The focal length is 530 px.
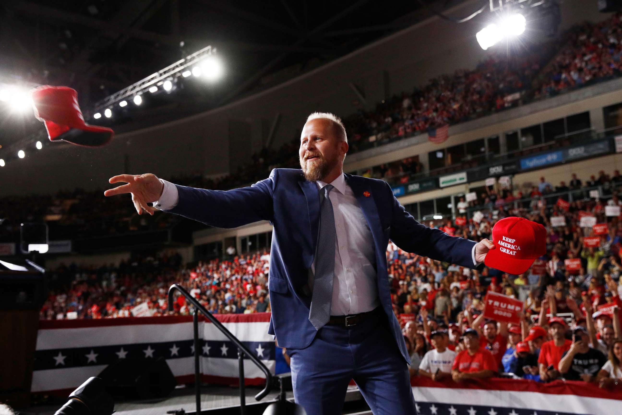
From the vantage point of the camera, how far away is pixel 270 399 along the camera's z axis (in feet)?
16.7

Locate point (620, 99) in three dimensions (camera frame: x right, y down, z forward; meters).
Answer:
(9.11, -3.17, 15.51)

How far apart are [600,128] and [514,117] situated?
2728 millimetres

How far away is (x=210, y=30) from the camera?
24.3 m

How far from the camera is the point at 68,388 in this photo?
19.0 ft

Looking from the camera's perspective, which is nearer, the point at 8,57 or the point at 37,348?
the point at 37,348

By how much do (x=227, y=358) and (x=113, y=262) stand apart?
24.0 m

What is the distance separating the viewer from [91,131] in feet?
8.34

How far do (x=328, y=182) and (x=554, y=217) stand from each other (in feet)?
33.9

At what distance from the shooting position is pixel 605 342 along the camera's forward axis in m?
5.23

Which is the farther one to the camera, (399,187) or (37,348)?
(399,187)

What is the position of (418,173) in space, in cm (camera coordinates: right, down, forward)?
(412, -131, 2012)

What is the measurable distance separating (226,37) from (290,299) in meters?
24.5

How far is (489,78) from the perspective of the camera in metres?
19.5

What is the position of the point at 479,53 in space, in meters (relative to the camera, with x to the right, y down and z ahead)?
(6.68, -6.13, 20.92)

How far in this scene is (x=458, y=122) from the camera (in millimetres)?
19516

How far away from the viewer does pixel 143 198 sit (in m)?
1.85

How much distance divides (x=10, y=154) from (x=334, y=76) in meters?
16.1

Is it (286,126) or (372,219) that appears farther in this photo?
(286,126)

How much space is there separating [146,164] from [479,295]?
78.7 ft

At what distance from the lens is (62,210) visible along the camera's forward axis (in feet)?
90.9

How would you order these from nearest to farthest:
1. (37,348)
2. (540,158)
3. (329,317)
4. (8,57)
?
(329,317)
(37,348)
(540,158)
(8,57)

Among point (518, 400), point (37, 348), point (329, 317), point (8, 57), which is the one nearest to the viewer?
point (329, 317)
